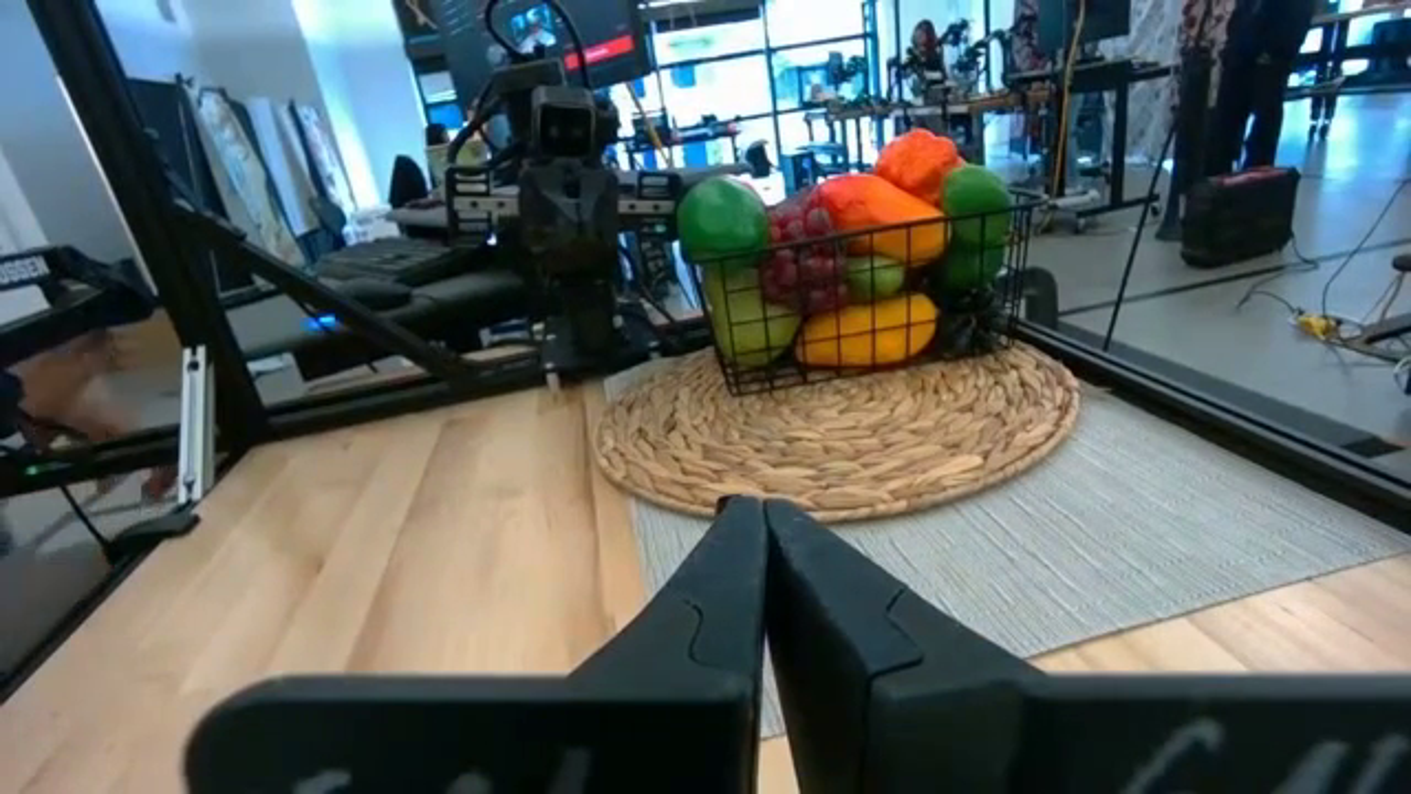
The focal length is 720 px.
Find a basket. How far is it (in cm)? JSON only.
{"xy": [922, 307], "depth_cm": 57.6}
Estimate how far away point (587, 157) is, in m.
0.573
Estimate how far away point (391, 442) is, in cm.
66.2
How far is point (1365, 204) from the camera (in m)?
3.673
